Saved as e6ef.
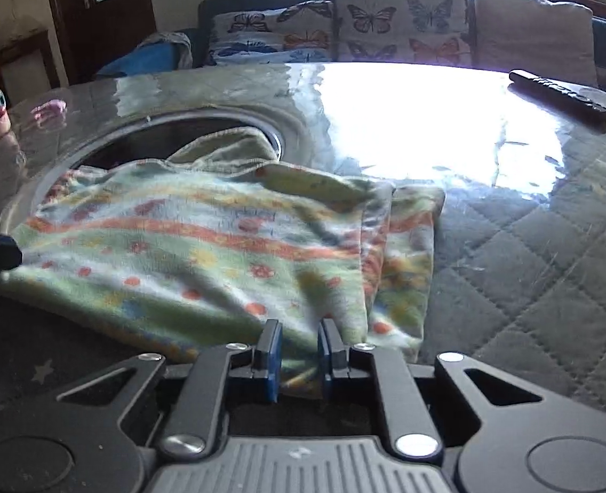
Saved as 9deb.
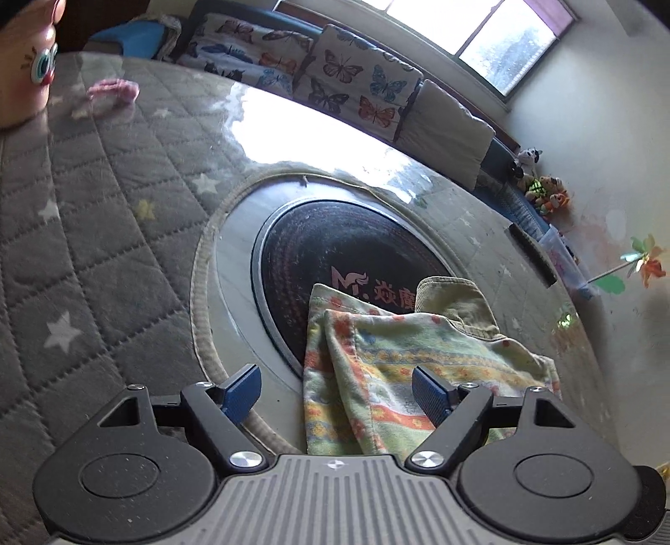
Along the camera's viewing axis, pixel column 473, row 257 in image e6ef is 226 millimeters out.
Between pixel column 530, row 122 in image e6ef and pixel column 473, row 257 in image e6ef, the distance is 262 millimeters.
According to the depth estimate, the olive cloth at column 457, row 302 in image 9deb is 289 millimeters from the camera.
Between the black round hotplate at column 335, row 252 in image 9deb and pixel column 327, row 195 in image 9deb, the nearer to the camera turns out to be the black round hotplate at column 335, row 252 in image 9deb.
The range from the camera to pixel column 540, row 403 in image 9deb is 77 millimeters.
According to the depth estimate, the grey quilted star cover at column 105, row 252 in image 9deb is 155 millimeters from the camera.
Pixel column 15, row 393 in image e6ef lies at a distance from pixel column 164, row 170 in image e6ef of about 206 millimeters.
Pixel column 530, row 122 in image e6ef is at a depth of 379 millimeters.
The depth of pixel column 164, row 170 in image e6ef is 305 millimeters.
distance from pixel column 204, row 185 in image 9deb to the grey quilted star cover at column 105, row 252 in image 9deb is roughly 105 millimeters
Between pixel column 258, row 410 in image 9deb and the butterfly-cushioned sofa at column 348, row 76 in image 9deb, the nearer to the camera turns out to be pixel column 258, row 410 in image 9deb.
